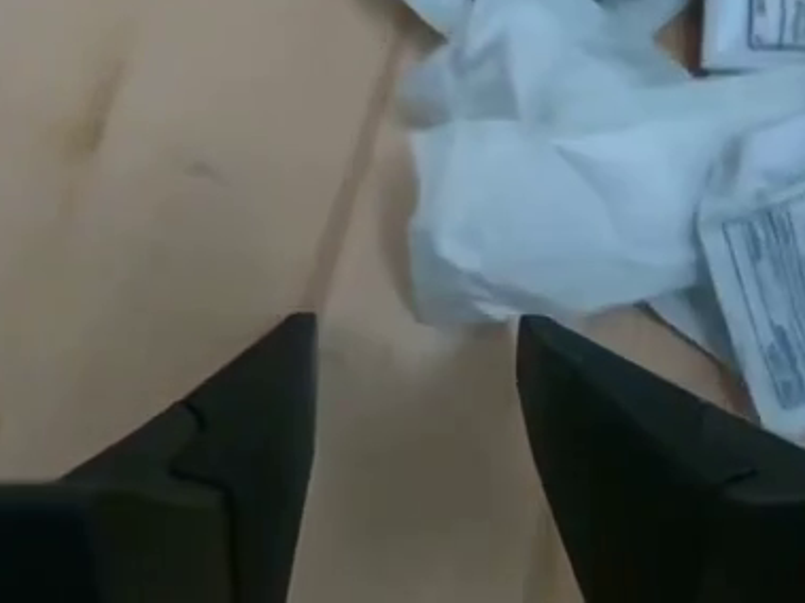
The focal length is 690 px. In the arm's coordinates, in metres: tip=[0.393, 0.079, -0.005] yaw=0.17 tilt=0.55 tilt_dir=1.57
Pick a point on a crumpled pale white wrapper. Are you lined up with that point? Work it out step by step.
Crumpled pale white wrapper: at (566, 187)
Where the gripper would land: (416, 340)
Error right in the picture ≈ 0.023 m
Error up in the picture ≈ 0.024 m
Picture right, in the arm's axes = (cos(yaw), sin(yaw)) = (cos(0.17), sin(0.17)) = (0.986, 0.169)
Picture up, in the arm's axes = (-sin(yaw), cos(yaw)) = (-0.169, 0.986)
Move = error right · picture right + error up · picture up = 0.023 · (0.986, 0.169) + 0.024 · (-0.169, 0.986) = (0.019, 0.028) m
Target = tip + move = (0.393, 0.079) + (0.019, 0.028) = (0.412, 0.107) m
Distance to move = √(0.019² + 0.028²) = 0.034 m
Lined up (within 0.02 m)? 0.034 ≥ 0.02, so no
